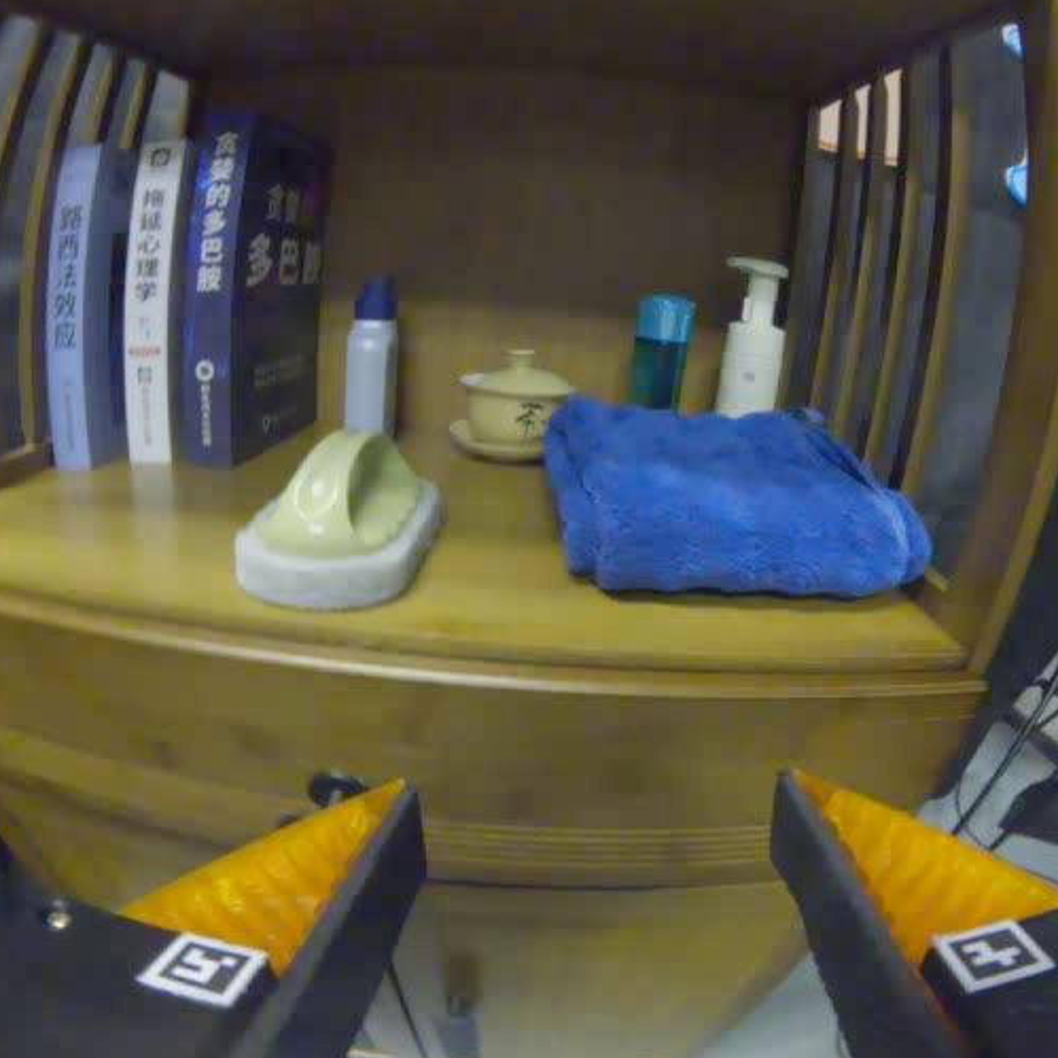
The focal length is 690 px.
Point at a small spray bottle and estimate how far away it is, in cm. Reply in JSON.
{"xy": [749, 374], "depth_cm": 49.9}
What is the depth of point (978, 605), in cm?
27.3
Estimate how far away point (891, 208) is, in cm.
37.3
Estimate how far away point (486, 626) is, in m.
0.261
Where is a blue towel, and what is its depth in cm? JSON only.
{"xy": [713, 501], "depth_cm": 29.9}
